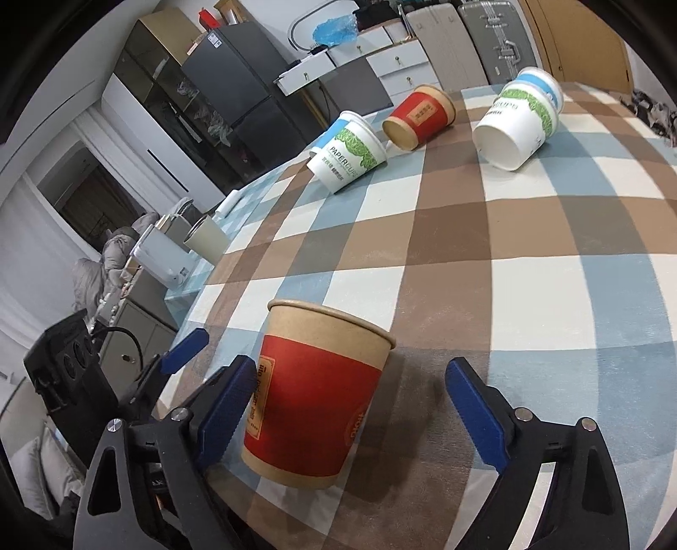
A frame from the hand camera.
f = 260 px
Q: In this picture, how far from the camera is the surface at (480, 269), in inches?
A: 6.3 in
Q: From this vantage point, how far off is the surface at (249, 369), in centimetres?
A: 10.3 cm
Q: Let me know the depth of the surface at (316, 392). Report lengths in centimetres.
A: 10.4 cm
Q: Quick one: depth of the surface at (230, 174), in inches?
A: 89.1 in
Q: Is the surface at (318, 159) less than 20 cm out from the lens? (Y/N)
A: N
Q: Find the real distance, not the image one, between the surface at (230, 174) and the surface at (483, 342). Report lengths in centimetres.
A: 279.2 cm
